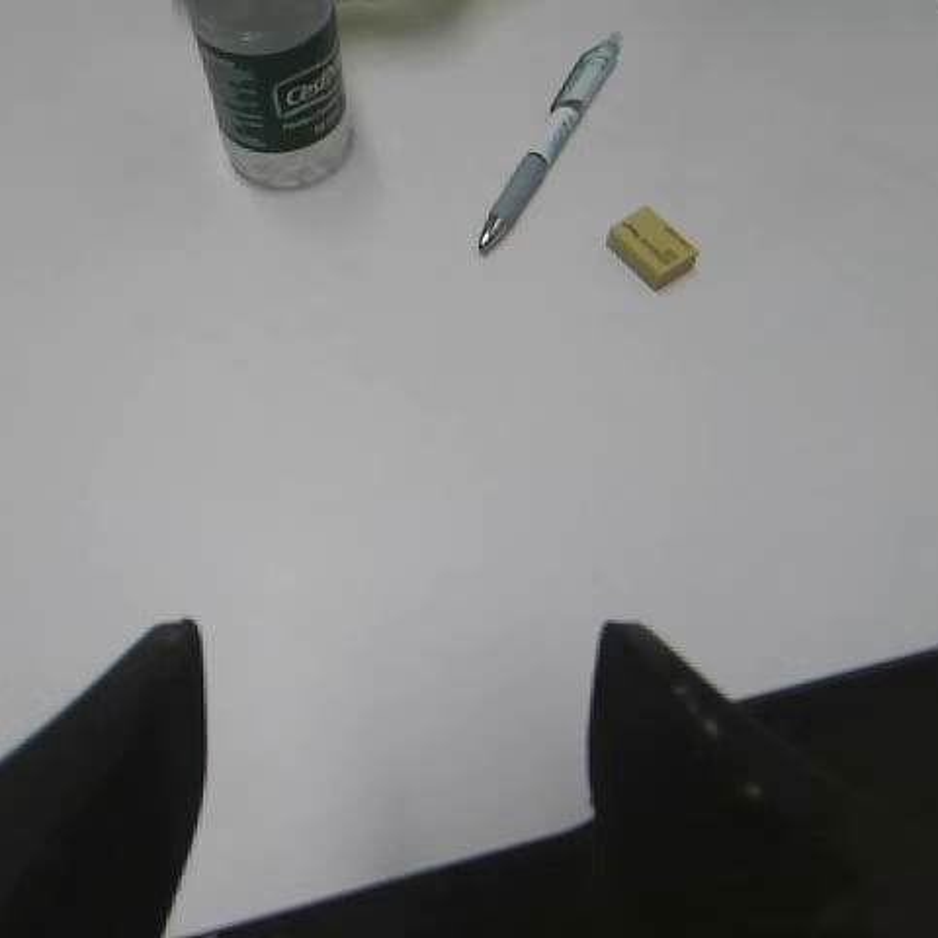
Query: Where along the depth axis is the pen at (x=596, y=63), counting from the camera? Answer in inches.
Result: Approx. 18.0 in.
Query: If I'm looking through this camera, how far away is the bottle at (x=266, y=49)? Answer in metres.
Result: Approx. 0.372 m.
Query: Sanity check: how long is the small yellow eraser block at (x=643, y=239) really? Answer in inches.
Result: Approx. 1.3 in.
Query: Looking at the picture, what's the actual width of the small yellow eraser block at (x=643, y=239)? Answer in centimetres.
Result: Approx. 2.3 cm.
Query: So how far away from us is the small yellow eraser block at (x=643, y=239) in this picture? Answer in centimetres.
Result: Approx. 40.4 cm.
